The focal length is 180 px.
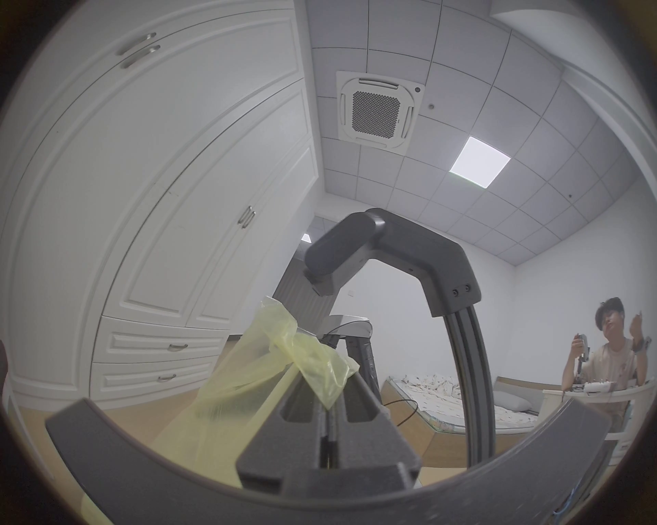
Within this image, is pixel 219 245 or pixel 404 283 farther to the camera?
pixel 404 283

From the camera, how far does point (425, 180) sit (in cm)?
206.1

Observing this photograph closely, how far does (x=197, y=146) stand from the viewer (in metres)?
0.431

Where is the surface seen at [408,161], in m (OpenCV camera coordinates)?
(1.000, -1.285, 1.931)

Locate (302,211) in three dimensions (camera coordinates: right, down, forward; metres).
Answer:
(-0.406, -0.796, 2.642)

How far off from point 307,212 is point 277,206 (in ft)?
6.241

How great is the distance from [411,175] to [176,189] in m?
2.495

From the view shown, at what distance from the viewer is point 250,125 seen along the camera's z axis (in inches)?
22.81

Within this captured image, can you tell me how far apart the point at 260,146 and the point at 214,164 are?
0.261 m

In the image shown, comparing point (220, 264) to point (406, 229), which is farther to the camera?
point (220, 264)

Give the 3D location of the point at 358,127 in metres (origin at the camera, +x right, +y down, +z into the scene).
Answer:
(0.349, -1.591, 1.755)

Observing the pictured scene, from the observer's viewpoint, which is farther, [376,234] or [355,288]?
[355,288]

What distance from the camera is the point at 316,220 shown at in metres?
4.245

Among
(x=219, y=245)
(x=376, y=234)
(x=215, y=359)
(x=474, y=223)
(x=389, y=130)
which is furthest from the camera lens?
(x=474, y=223)

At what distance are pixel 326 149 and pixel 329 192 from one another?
3.121ft

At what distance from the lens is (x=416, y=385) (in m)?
1.826

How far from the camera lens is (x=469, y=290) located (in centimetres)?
17.4

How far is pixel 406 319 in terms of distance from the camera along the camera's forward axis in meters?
2.384

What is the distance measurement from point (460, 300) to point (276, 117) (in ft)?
3.213

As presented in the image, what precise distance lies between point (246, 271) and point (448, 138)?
7.470ft

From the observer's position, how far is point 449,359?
2.076 m

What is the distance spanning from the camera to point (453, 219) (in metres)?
2.410

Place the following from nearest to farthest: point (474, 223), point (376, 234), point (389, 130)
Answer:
point (376, 234) < point (389, 130) < point (474, 223)
